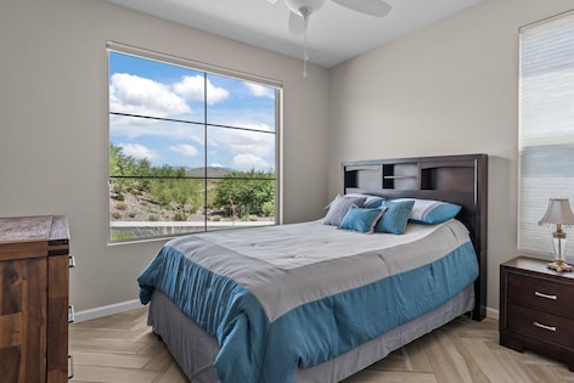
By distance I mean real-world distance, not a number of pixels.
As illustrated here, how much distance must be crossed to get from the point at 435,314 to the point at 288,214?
7.78ft

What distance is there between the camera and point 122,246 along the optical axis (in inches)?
135

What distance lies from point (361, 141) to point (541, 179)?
2.15 meters

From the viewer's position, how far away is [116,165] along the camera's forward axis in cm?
375

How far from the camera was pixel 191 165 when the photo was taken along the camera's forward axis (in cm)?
448

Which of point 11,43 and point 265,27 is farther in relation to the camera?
point 265,27

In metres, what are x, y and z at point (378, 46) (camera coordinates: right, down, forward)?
(1.13, -1.75, 4.00)

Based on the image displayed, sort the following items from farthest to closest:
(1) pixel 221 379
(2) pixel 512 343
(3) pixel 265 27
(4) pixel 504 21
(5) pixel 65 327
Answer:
(3) pixel 265 27
(4) pixel 504 21
(2) pixel 512 343
(1) pixel 221 379
(5) pixel 65 327

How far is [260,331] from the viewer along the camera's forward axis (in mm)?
1558

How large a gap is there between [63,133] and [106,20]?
1.10 m

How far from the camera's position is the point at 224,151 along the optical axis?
14.7 ft

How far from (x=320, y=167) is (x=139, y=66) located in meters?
2.51

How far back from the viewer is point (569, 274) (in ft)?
6.80

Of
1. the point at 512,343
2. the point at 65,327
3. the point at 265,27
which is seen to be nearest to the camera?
the point at 65,327

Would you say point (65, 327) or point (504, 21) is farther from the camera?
point (504, 21)

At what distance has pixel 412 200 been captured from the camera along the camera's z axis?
311 centimetres

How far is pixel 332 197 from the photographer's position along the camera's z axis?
4.77 m

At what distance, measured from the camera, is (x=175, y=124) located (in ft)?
13.8

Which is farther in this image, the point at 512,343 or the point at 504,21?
the point at 504,21

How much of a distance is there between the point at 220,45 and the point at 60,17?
1.42m

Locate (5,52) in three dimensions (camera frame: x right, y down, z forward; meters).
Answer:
(-2.18, -1.09, 2.94)

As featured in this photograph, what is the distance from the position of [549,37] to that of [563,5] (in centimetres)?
23

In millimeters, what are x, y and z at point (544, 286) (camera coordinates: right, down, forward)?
(1771, 653, 2125)
